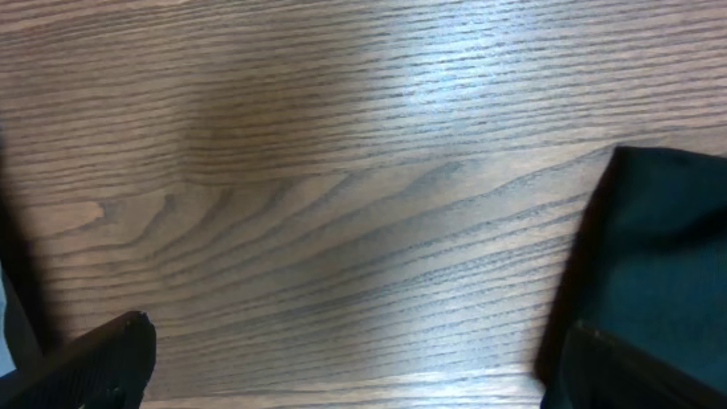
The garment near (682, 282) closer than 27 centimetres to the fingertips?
yes
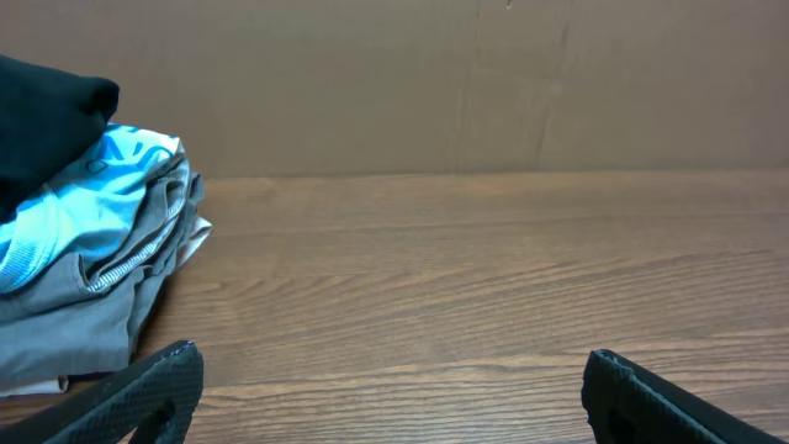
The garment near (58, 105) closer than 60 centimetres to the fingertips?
yes
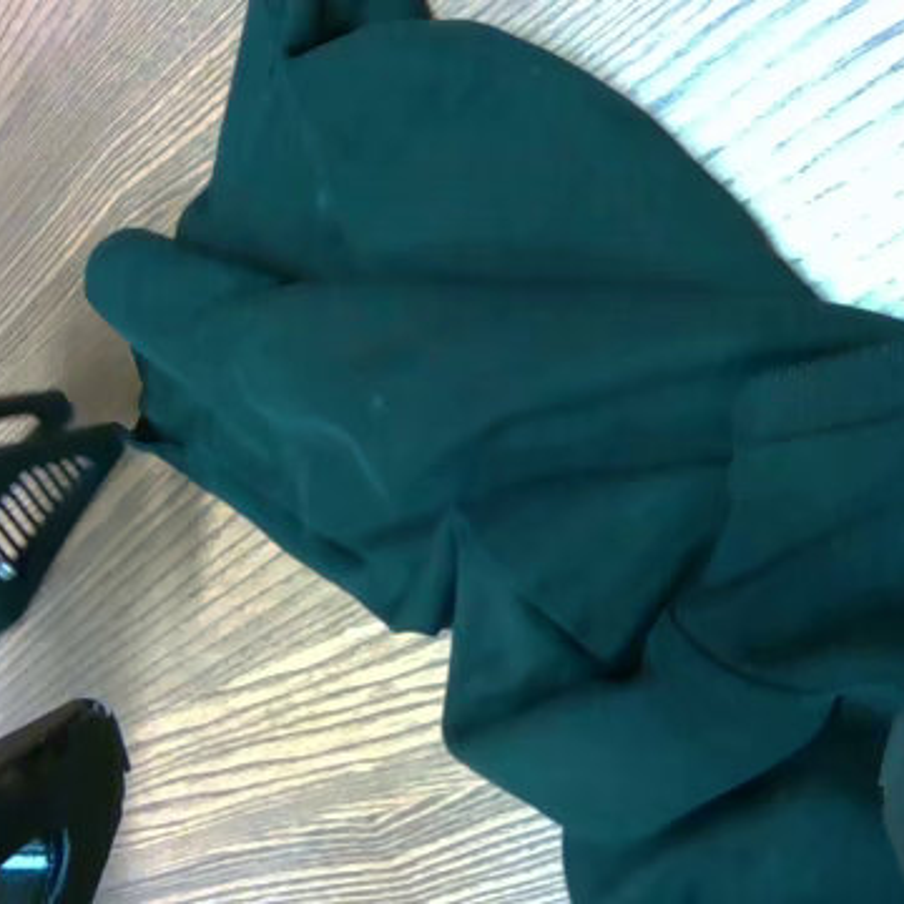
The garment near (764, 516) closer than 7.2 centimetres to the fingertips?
no
